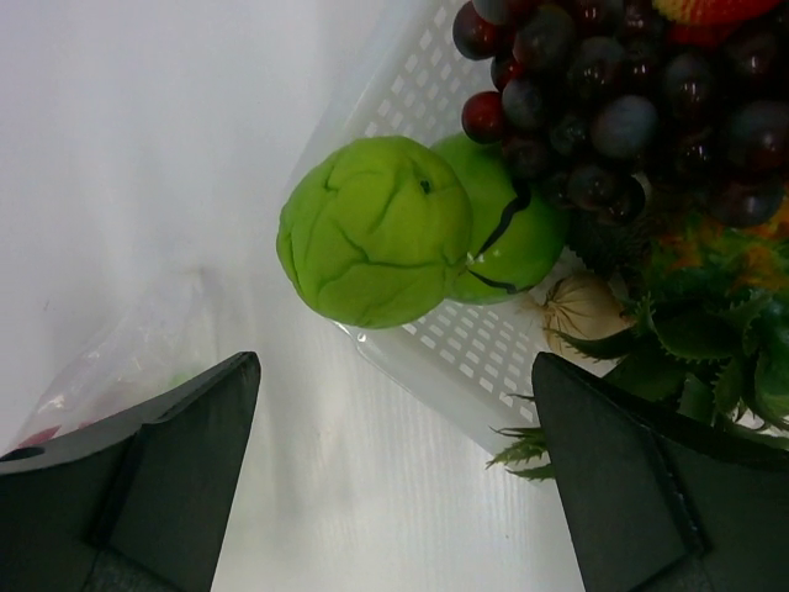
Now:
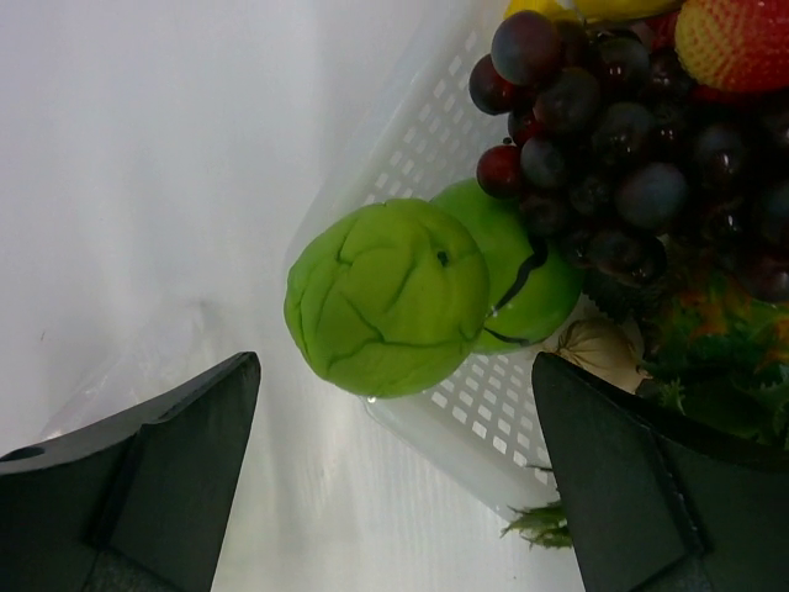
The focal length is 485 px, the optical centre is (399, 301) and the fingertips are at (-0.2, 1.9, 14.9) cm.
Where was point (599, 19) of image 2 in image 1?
out of view
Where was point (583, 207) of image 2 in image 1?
[562, 147]
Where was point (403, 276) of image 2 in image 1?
[387, 200]
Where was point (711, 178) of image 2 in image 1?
[681, 107]
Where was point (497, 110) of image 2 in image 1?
[479, 55]
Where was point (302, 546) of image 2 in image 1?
[299, 509]
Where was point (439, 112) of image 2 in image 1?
[426, 65]
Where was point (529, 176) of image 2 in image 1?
[510, 118]
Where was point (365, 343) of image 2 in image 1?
[351, 264]
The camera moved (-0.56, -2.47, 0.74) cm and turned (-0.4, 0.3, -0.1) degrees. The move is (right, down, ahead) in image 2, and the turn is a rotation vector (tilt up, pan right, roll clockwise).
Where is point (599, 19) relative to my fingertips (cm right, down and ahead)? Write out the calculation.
Match in image 1: out of view, so can't triangulate
Depth by eye ~ 16.7 cm
Right of the camera ~ 7.0 cm
Down from the camera ~ -9.9 cm
From the fingertips = (right, down, depth) - fingertips = (7.0, -9.9, 16.7) - (-0.2, 1.9, 14.9) = (7.2, -11.8, 1.8) cm
Between the fingers? no
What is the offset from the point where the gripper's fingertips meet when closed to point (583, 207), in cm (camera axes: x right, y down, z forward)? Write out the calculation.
Match in image 1: (562, 147)
Lens distortion: small
With the camera's turn undone = (562, 147) rotated by (0.4, -0.3, 0.1) degrees = (560, 144)
Disparity in y = 144 - 207 = -63 px
Pixels from centre = 144 - 301 = -157 px
Depth = (focal length * move down - pixels from centre * move ahead) / disparity = (485 * (-2.47) - (-157) * 0.74) / (-63) = (-1197.95 - (-116.18)) / (-63) = -1081.77 / (-63) = 17.2 cm
Right of the camera = (x - centre x) * depth / focal length = (583 - 399) * 17.2 / 485 = 6.5 cm
Down from the camera = (y - centre y) * depth / focal length = (207 - 301) * 17.2 / 485 = -3.3 cm
From the fingertips = (right, down, depth) - fingertips = (6.5, -3.3, 17.2) - (-0.2, 1.9, 14.9) = (6.7, -5.2, 2.3) cm
Between the fingers? no
